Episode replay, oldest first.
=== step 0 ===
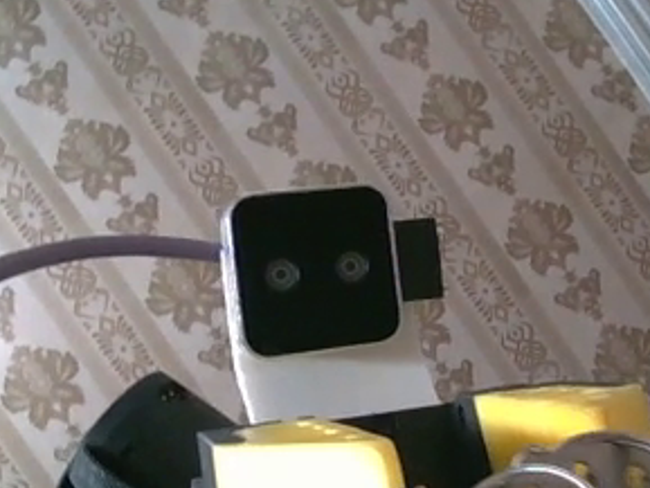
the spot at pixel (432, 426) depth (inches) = 8
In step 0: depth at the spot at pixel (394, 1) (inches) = 31
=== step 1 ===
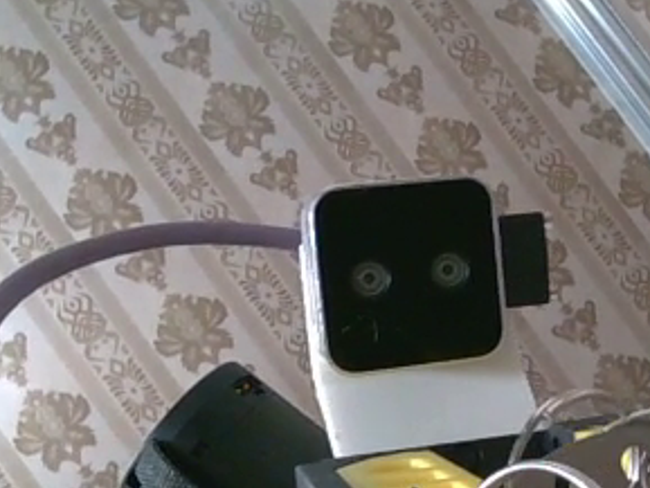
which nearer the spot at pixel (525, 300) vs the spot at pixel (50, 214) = spot at pixel (525, 300)
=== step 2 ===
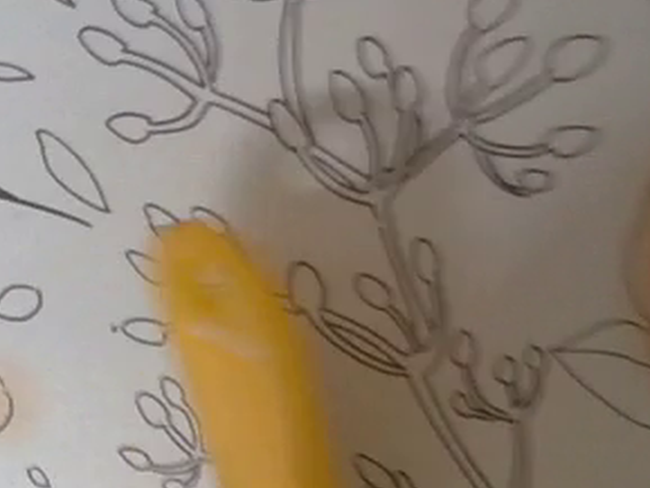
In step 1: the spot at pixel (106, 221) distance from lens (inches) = 31
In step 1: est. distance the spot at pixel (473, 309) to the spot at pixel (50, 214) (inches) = 26
